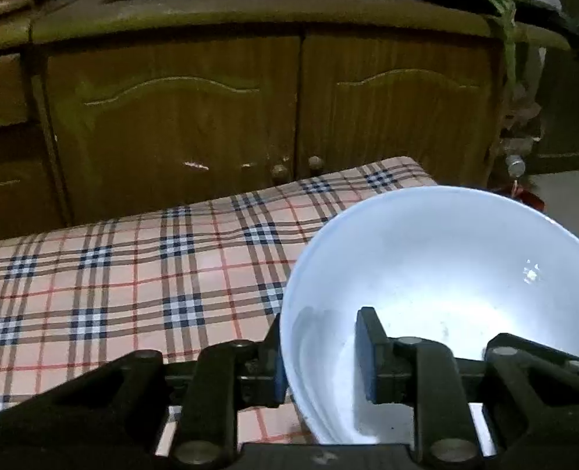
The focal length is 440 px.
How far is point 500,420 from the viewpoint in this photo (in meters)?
0.08

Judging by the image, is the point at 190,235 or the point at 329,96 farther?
the point at 329,96

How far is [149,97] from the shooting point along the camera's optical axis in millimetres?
575

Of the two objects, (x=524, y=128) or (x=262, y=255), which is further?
(x=524, y=128)

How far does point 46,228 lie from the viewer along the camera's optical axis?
2.152ft

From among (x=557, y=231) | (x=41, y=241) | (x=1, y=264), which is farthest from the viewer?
(x=41, y=241)

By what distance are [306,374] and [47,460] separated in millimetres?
88

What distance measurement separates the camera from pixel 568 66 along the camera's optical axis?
1.33m

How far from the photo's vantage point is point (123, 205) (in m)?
0.66

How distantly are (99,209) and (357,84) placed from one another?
45.1cm

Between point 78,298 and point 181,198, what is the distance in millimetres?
285

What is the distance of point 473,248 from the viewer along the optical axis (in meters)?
0.18

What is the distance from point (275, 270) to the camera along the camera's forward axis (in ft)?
1.57

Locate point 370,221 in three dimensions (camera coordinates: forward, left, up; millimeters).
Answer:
(171, -32, 5)

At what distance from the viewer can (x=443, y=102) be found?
676 mm

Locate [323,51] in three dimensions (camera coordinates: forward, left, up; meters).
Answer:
(0.589, -0.046, 0.264)

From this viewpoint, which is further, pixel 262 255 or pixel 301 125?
pixel 301 125

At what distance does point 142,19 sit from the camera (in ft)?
1.65

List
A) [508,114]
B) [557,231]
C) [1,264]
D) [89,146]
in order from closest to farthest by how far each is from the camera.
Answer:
1. [557,231]
2. [1,264]
3. [89,146]
4. [508,114]

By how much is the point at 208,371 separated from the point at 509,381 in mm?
65

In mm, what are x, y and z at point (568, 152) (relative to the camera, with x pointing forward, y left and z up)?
(1603, -1213, 361)

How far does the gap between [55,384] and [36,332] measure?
71 mm

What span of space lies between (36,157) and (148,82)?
216 millimetres
